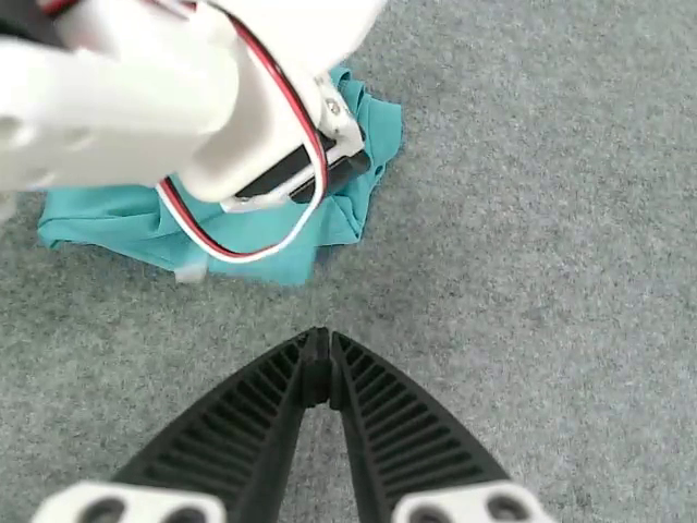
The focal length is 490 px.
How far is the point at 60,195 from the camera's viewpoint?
25.0 cm

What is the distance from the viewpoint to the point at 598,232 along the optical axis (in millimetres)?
393

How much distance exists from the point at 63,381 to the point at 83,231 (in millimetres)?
78

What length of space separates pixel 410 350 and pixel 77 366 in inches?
7.55

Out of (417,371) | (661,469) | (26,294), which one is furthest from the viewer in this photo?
(661,469)

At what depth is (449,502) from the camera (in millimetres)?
73

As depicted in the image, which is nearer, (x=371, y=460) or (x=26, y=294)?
(x=371, y=460)

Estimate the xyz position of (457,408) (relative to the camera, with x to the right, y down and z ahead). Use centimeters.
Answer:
(6.6, 9.7, 32.8)

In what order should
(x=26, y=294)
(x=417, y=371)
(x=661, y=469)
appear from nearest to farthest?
(x=26, y=294), (x=417, y=371), (x=661, y=469)

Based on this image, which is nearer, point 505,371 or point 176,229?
point 176,229

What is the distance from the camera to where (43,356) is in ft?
0.831

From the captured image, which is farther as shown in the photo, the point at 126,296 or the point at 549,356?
the point at 549,356

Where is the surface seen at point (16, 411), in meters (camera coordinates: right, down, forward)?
(-0.171, 0.075, 0.245)

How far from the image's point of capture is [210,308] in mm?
285

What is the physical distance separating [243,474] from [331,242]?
230 millimetres

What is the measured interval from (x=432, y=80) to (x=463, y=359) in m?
0.204

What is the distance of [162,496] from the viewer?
0.071 meters

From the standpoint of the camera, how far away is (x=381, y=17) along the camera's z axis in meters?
0.361

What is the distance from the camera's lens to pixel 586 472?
0.352 metres

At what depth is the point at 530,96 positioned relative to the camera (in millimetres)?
394

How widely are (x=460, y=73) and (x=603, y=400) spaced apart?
26.8 cm

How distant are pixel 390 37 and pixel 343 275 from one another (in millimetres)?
181

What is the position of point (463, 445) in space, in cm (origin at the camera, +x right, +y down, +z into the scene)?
(1.9, 3.3, 8.9)
